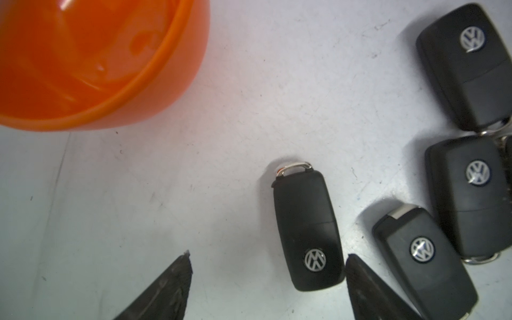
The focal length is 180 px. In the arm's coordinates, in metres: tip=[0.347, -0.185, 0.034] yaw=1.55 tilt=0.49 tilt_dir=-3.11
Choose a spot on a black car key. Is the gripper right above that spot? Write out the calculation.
Black car key: at (304, 212)
Spot straight below the gripper: (263, 243)
Gap right in the picture ≈ 0.024 m
Gap up in the picture ≈ 0.023 m
Picture right, in the arm's axes = (cos(yaw), sin(yaw)) = (cos(1.55), sin(1.55)) = (0.021, 1.000)
Picture up, in the arm's axes = (-sin(yaw), cos(yaw)) = (-1.000, 0.021)
Move = gap right * picture right + gap up * picture up = 0.024 * (0.021, 1.000) + 0.023 * (-1.000, 0.021) = (-0.022, 0.024) m
Goal = tip + move = (0.347, -0.185) + (-0.022, 0.024) = (0.325, -0.161) m
Distance to move = sqrt((-0.022)^2 + 0.024^2) = 0.033 m
Lined up (within 0.02 m)? 0.033 >= 0.02, so no
